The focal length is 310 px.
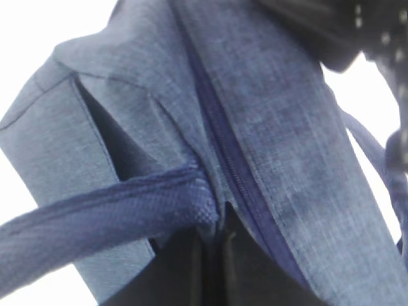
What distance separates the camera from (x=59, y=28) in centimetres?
23.7

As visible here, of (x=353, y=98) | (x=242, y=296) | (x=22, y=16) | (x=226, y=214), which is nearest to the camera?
(x=242, y=296)

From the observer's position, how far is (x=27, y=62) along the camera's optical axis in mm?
222

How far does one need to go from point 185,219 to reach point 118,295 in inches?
1.14

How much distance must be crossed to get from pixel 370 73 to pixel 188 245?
1.531 ft

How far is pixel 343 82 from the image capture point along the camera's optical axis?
16.77 inches

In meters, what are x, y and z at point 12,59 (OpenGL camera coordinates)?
(-0.132, 0.057, -0.217)

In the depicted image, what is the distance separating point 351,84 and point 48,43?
14.82 inches

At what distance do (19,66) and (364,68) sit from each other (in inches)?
16.90

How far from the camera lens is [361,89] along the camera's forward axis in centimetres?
44.6

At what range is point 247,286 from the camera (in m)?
0.068

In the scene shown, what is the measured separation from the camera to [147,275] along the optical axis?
71 millimetres

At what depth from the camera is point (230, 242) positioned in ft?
0.287

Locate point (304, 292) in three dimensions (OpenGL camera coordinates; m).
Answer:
(0.021, -0.031, -0.065)

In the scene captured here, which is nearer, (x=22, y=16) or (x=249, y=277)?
(x=249, y=277)

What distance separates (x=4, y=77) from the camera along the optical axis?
0.698 ft

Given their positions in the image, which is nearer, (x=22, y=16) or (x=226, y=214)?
(x=226, y=214)
